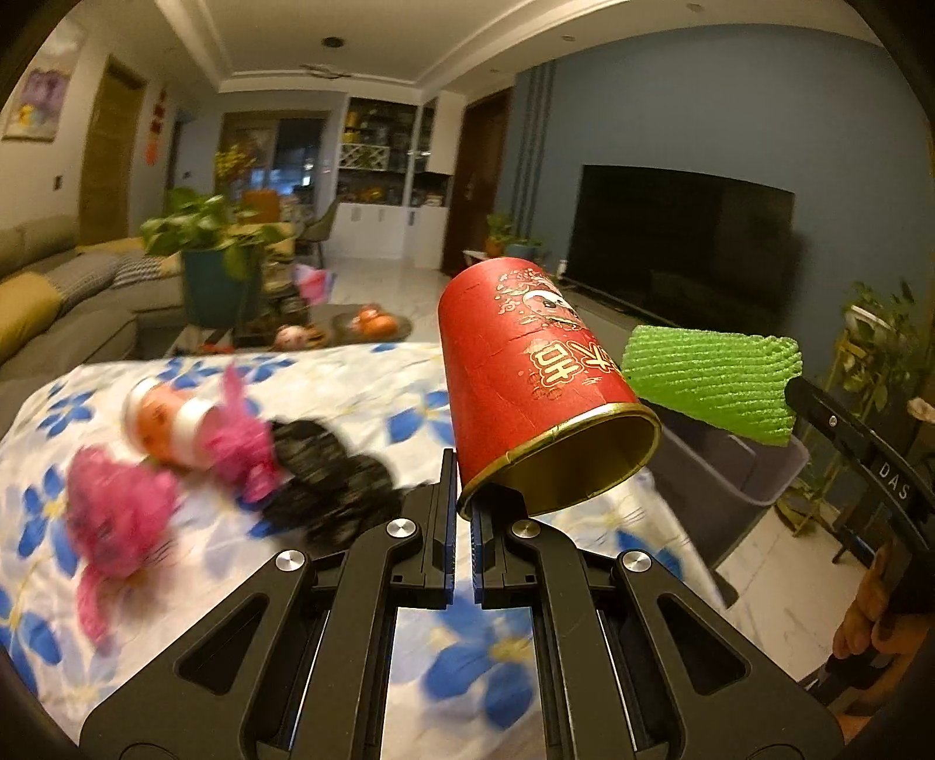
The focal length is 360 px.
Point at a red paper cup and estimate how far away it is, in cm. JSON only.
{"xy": [526, 380], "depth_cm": 8.8}
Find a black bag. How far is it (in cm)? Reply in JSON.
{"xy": [333, 473], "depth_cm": 20.5}
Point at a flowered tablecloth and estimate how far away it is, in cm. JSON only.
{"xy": [363, 380], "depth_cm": 41.6}
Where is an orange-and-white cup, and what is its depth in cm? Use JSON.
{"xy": [170, 415], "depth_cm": 20.3}
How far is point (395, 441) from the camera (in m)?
0.306
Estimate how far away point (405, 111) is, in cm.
399.3
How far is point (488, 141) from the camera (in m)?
3.384
